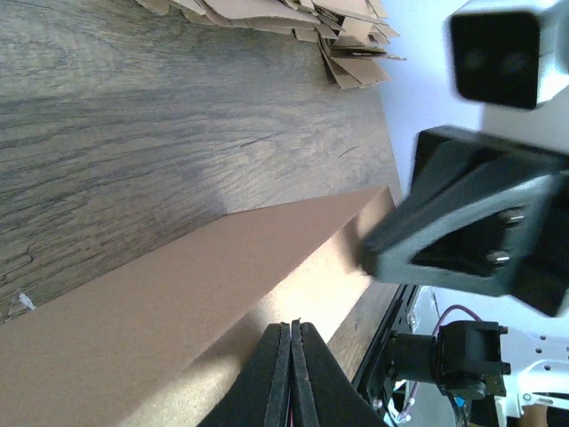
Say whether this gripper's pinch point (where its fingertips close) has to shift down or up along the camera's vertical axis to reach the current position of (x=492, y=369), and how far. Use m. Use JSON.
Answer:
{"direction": "down", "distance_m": 0.139}

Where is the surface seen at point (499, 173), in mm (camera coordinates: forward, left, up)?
(146, -89, 18)

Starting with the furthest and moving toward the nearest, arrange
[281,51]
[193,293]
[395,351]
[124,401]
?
[395,351], [281,51], [193,293], [124,401]

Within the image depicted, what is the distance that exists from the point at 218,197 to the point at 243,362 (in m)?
0.19

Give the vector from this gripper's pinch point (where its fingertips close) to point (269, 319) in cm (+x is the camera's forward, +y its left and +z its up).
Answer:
(0.6, 0.6, 0.5)

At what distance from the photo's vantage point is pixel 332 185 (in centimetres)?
43.6

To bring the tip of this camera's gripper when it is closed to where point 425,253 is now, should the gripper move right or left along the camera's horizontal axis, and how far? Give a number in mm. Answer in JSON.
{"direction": "right", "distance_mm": 64}

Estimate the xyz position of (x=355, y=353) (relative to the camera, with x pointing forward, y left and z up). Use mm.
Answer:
(430, -83, -170)

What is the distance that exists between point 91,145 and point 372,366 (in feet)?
1.33

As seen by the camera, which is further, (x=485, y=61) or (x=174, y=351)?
(x=485, y=61)

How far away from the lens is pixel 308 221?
174mm

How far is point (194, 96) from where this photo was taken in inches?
10.33

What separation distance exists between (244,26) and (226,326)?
0.30 metres

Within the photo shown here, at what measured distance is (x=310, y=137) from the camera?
0.40m

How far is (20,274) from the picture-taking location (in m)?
0.16

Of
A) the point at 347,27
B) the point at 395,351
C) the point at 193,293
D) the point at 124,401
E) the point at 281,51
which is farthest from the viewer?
the point at 395,351

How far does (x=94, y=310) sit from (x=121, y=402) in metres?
0.07

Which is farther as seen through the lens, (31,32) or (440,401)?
(440,401)

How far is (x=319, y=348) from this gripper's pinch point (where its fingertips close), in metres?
0.02

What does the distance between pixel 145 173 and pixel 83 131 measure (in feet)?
0.14

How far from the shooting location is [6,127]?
16.3cm

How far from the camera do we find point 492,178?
0.475 feet

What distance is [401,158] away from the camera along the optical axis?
69.8 centimetres

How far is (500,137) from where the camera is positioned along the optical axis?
0.575 feet

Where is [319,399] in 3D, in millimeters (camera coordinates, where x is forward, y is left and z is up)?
(55, -5, -29)

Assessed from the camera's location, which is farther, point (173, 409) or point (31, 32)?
point (31, 32)

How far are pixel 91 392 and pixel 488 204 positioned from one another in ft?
0.48
